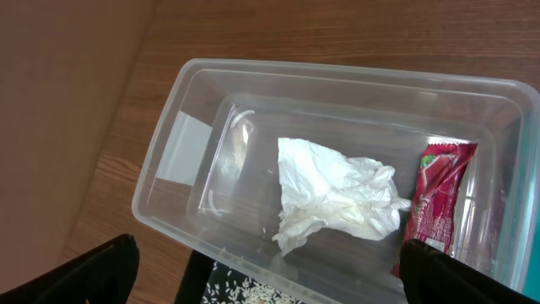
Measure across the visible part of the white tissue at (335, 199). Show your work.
True span ~ 12.2 cm
Opposite edges: (282, 196), (410, 204)
Apparent span = sqrt((410 - 282)**2 + (204 - 196)**2) = 128 px
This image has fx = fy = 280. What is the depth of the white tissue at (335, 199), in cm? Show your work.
Depth = focal length * true span / apparent span = 280 * 12.2 / 128 = 26.7 cm
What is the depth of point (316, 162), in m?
0.282
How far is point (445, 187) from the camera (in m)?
0.247
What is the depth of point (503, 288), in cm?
6.2
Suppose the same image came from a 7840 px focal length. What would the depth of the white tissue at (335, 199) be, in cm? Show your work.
Depth = focal length * true span / apparent span = 7840 * 12.2 / 128 = 747.2 cm
